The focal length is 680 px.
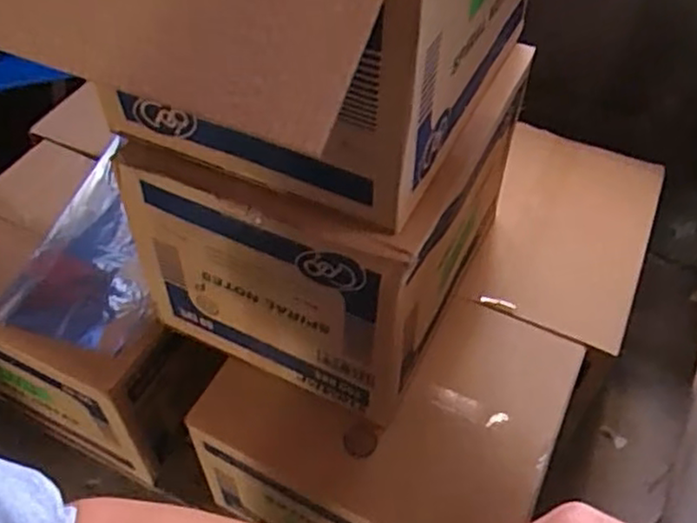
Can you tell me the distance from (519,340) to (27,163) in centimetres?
80.8

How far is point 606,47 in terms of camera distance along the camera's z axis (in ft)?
4.376

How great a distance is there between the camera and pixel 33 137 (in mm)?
1135

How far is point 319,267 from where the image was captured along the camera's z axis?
0.665 metres

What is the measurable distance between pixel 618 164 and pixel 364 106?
71.3 cm

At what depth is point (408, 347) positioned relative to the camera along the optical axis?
2.536 feet

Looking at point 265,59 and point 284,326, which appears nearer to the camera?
point 265,59

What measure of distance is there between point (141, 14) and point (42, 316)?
60.6cm

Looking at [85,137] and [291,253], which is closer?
[291,253]

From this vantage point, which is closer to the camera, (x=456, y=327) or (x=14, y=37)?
(x=14, y=37)

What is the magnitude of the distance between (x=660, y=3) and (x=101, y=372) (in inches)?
44.55

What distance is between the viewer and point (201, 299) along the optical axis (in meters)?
0.821

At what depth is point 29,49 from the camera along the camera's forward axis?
18.37 inches

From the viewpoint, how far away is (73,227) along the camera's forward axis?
104.3 centimetres

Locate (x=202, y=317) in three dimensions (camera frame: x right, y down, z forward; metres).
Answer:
(-0.182, 0.067, 0.849)

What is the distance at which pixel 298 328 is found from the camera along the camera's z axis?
76.3 centimetres

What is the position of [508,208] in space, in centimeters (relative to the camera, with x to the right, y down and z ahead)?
(25.0, -8.7, 106.6)

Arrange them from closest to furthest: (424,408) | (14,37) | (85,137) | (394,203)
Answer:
(14,37)
(394,203)
(424,408)
(85,137)

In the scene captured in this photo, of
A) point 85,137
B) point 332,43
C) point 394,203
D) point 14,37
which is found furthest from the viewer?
point 85,137

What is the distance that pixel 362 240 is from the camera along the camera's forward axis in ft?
2.068

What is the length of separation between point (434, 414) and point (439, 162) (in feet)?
1.174

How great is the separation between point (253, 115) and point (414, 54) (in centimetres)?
14.2

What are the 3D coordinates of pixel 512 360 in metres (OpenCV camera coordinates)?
(0.216, 0.128, 0.903)
